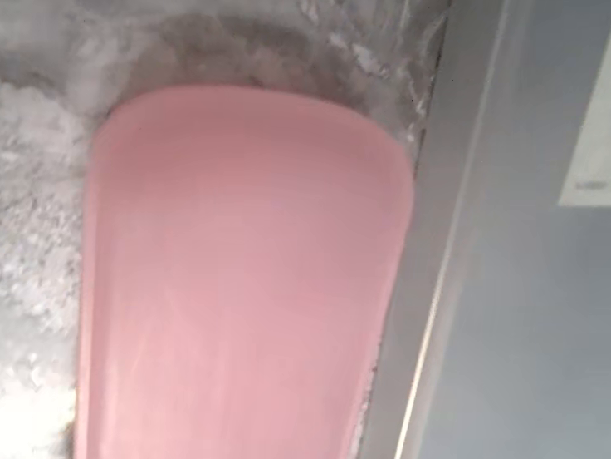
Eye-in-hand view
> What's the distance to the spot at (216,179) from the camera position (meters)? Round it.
About 0.12 m
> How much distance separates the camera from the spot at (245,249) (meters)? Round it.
About 0.12 m
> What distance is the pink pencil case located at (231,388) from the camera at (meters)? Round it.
About 0.13 m
